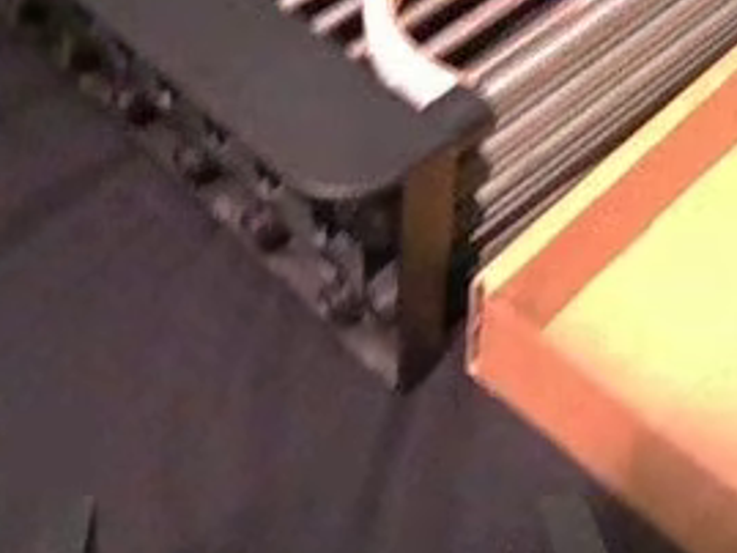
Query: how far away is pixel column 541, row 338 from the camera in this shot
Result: Estimated at 23.7 centimetres.
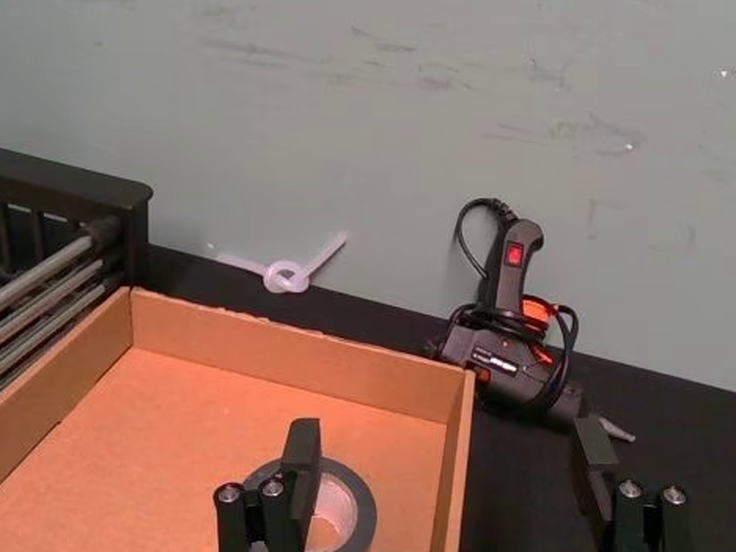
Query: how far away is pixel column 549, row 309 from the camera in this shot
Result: Estimated at 36.5 centimetres.
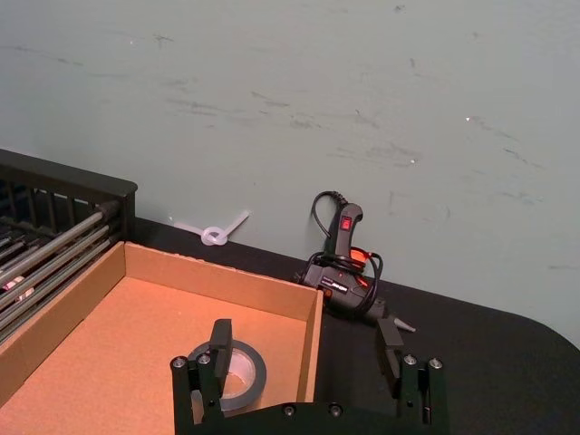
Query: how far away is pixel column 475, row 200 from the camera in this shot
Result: Estimated at 36.4 centimetres.
